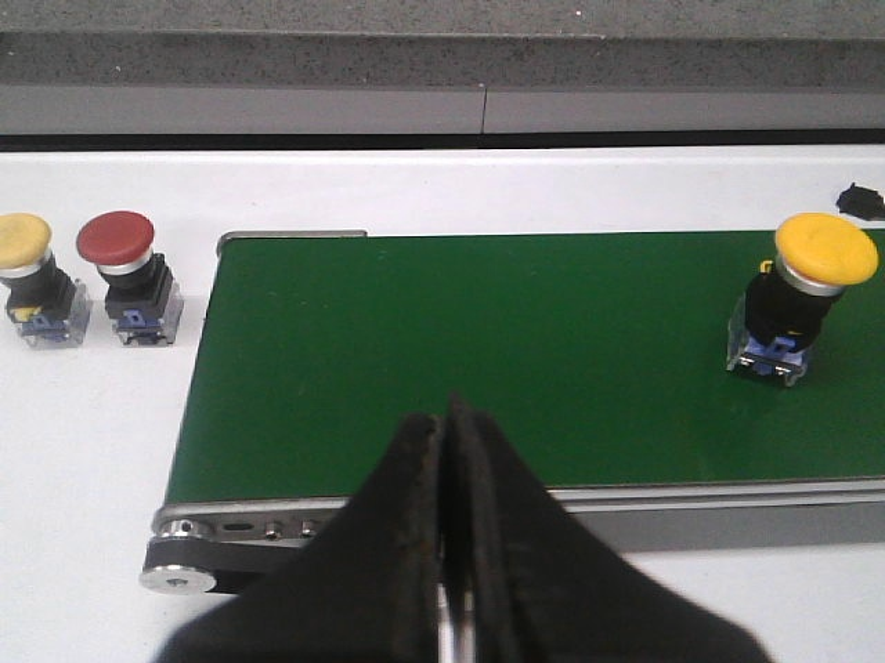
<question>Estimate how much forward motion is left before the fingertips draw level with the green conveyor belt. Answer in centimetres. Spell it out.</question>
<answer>twenty centimetres</answer>
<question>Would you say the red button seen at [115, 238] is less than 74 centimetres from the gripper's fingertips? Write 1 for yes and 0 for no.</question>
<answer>1</answer>
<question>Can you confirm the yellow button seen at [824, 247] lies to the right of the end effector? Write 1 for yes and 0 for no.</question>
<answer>1</answer>
